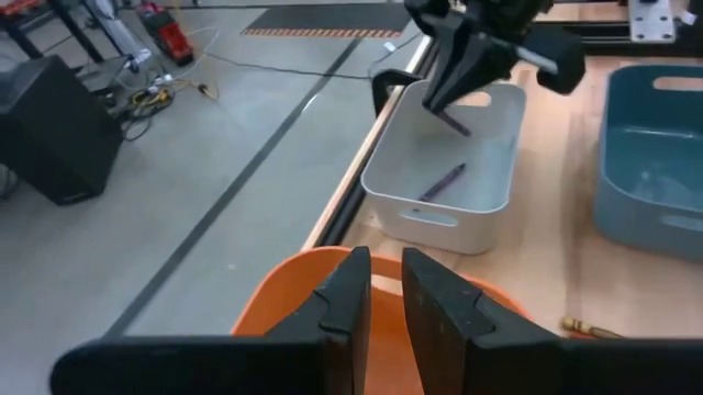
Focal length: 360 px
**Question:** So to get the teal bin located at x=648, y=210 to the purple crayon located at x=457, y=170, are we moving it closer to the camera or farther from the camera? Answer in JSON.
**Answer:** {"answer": "farther"}

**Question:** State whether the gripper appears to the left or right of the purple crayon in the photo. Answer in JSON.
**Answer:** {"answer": "left"}

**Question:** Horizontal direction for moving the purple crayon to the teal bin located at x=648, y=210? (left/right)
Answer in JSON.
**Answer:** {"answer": "right"}

